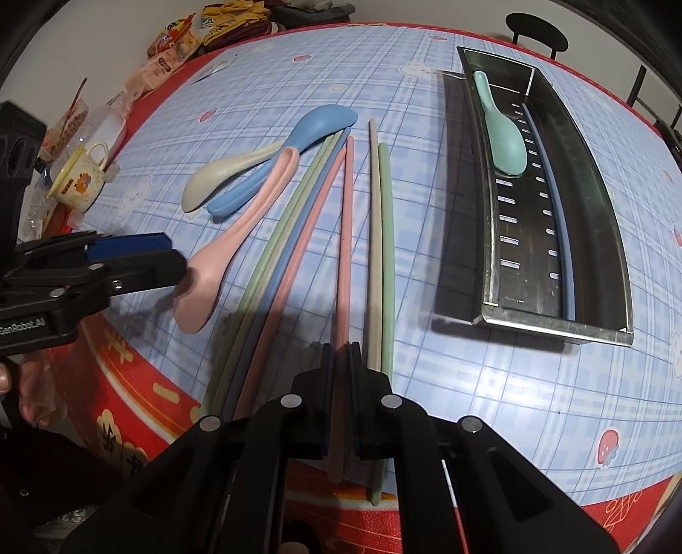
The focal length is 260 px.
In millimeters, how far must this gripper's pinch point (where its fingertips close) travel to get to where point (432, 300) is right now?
56

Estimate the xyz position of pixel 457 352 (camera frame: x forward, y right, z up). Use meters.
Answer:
(0.121, 0.061, -0.035)

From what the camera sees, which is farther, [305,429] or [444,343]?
[444,343]

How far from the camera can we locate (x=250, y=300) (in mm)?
149

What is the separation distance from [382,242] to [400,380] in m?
0.076

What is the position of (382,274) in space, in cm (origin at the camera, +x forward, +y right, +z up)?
(14.0, 2.3, 0.5)

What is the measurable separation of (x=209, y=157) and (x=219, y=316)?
6.58 inches

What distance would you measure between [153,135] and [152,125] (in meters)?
0.053

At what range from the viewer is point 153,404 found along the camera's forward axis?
0.141 meters

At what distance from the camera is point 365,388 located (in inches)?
3.51

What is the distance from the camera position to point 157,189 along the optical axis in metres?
0.221

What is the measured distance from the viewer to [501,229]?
138 millimetres

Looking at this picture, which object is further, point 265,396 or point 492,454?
point 265,396

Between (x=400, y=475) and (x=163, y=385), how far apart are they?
0.555 ft

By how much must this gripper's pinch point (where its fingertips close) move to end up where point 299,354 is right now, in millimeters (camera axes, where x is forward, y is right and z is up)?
(7, -22, -2)

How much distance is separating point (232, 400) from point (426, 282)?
12.8cm

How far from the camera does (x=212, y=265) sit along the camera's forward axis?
151 millimetres

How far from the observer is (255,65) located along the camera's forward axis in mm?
301

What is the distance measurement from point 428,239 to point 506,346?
7.6 cm

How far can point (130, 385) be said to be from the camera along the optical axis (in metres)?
0.150

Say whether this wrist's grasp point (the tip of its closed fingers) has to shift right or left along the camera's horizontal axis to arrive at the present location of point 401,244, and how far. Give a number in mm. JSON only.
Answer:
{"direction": "right", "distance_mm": 35}

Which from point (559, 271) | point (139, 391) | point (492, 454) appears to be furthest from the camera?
point (139, 391)

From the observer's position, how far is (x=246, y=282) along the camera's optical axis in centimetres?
15.8

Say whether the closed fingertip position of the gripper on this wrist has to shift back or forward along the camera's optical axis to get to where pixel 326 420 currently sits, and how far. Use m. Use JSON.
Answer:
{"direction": "back", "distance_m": 0.055}

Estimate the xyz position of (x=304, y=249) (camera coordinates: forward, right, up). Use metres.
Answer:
(0.157, -0.021, 0.021)

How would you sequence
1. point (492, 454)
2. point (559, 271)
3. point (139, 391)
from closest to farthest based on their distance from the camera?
point (492, 454)
point (559, 271)
point (139, 391)

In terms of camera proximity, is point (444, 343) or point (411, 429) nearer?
point (411, 429)
